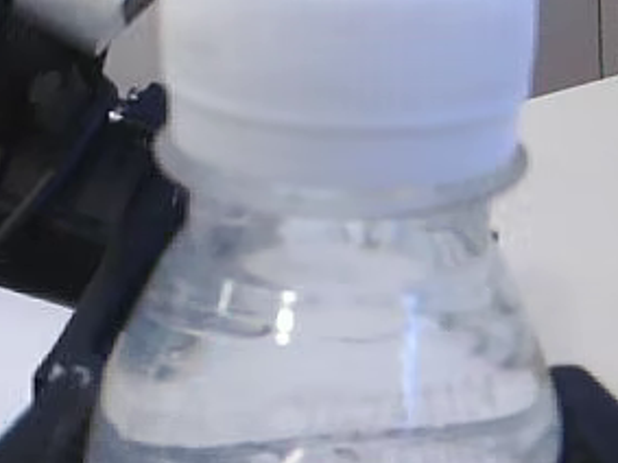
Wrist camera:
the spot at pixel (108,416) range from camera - 10.4 cm
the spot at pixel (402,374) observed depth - 9.7 cm
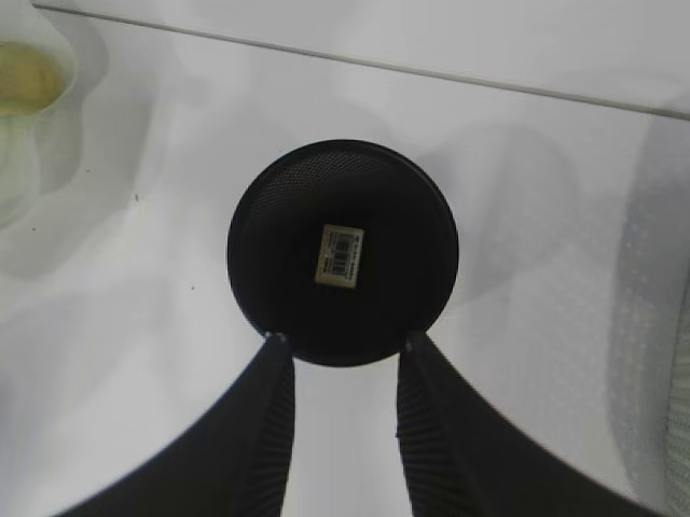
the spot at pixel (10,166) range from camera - 31.3 cm
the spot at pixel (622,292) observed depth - 27.7 cm
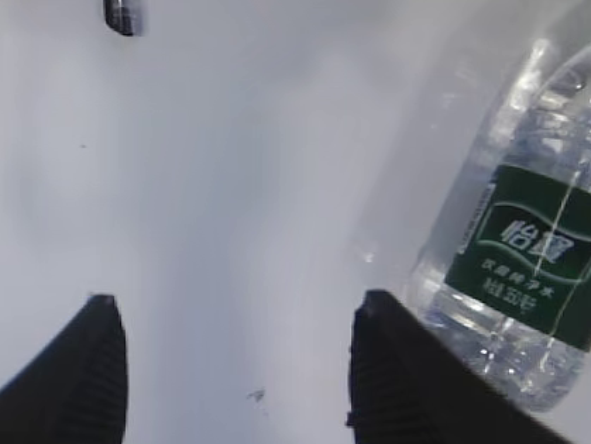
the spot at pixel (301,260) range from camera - 31.7 cm
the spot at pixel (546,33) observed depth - 31.3 cm
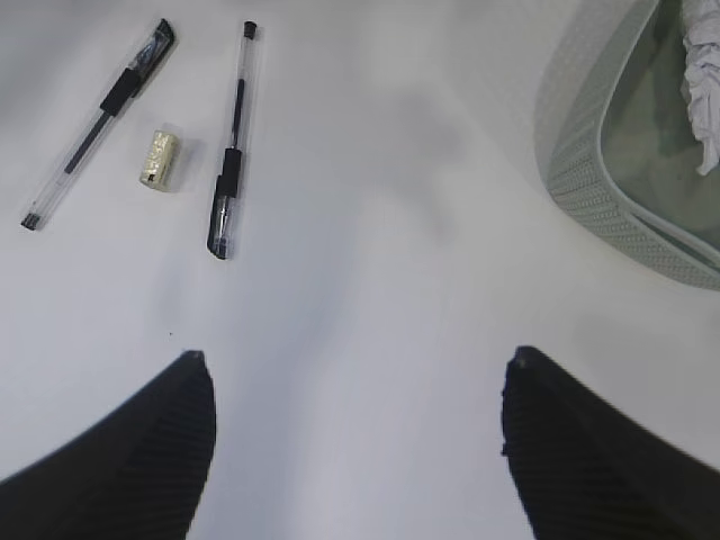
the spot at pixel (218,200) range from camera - 33.7 cm
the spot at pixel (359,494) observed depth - 33.3 cm
